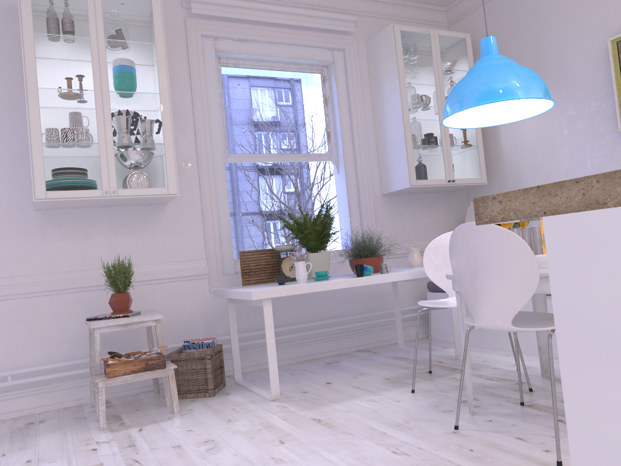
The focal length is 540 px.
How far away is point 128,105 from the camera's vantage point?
10.8 ft

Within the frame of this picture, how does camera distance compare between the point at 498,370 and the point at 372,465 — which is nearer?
the point at 372,465

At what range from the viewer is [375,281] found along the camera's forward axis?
3252 mm

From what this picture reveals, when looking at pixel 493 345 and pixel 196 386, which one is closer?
pixel 196 386

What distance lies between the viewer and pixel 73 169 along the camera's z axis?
3.13m

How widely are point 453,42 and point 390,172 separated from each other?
1.23 meters

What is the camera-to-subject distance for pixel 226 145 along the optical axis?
4120 millimetres

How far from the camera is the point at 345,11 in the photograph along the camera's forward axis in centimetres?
453

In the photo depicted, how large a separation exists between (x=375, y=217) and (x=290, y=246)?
1.12m

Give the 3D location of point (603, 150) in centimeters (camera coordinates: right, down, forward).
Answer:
(204, -58, 375)

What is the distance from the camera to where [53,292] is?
133 inches

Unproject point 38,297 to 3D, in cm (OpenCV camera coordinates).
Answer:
(-169, 40, 335)

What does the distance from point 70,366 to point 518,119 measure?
3076 mm

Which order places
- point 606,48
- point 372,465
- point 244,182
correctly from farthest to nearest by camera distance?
1. point 244,182
2. point 606,48
3. point 372,465

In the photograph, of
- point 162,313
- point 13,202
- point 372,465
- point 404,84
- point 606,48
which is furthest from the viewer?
point 404,84

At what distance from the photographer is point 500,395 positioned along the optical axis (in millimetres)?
2647

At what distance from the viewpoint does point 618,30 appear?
3.59 m

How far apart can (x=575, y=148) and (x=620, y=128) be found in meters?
0.40

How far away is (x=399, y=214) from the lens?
4.61 m

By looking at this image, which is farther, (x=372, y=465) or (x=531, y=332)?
(x=531, y=332)

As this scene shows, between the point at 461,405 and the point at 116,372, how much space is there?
174 centimetres

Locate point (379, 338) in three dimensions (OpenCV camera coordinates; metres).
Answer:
(0.57, 0.86, 4.40)

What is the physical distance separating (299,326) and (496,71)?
7.51ft
